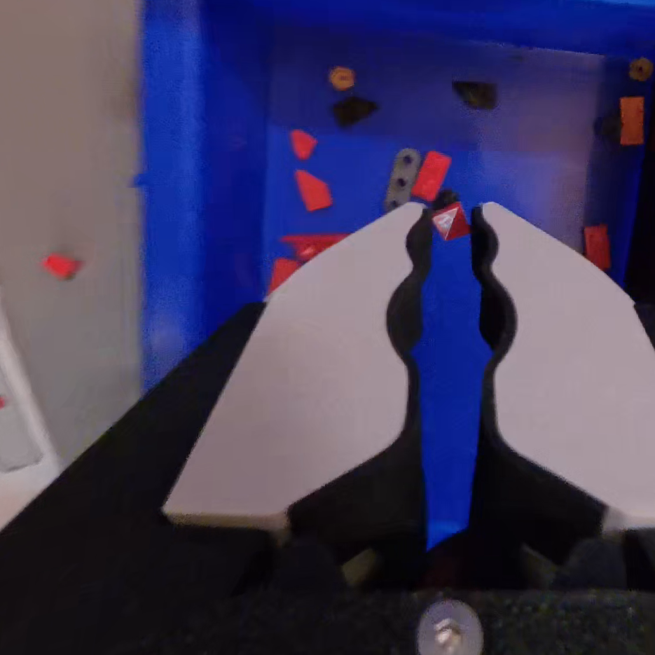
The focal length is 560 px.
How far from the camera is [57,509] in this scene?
0.252 ft

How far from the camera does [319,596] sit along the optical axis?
0.192 ft

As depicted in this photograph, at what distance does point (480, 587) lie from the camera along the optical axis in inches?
7.61

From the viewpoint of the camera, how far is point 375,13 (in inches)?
6.35

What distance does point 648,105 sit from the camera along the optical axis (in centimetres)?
16.3

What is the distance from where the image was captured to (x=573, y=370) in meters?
0.08

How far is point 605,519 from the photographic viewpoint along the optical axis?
6.1 cm
